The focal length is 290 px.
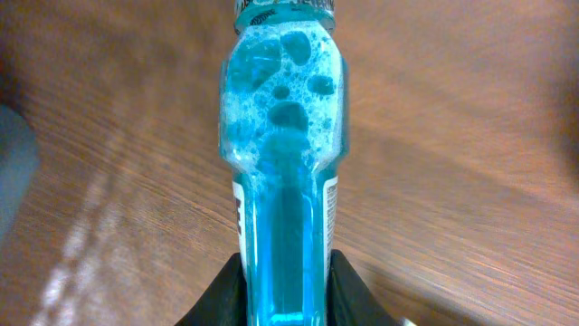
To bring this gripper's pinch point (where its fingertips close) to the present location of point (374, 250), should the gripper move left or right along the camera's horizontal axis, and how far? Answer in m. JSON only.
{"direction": "right", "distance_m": 0.060}

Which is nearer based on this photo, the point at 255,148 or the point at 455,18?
the point at 255,148

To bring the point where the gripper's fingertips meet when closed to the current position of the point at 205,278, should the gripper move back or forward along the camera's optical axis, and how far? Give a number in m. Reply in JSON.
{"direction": "forward", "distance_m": 0.112}

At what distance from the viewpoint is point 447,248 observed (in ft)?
0.658

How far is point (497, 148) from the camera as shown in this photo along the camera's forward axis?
0.203 m

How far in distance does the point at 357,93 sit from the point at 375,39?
0.042 metres

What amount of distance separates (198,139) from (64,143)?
4.06 inches

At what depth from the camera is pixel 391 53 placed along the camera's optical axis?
0.211 meters

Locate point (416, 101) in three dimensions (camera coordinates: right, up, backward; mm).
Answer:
(90, 44, -208)

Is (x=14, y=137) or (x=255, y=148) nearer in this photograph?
(x=255, y=148)

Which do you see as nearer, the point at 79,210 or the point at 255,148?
the point at 255,148

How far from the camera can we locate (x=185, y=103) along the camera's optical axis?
21.6cm

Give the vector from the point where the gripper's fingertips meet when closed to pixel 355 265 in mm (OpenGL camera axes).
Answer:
(47, -37, -108)

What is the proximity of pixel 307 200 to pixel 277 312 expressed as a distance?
0.026 m

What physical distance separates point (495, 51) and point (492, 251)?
14.0 cm

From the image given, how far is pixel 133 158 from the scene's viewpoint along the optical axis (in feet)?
0.707

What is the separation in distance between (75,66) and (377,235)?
0.257 meters

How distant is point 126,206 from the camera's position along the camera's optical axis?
21.4 centimetres

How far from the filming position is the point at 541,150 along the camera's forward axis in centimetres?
20.1

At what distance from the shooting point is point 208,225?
210 millimetres

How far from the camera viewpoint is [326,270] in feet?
0.232

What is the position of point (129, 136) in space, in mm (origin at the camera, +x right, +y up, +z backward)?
(-119, 20, -216)

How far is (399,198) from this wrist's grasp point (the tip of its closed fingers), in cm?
13.4

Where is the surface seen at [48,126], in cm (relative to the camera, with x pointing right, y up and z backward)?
(-18.3, 2.8, -22.0)

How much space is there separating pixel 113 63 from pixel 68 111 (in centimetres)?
5.0
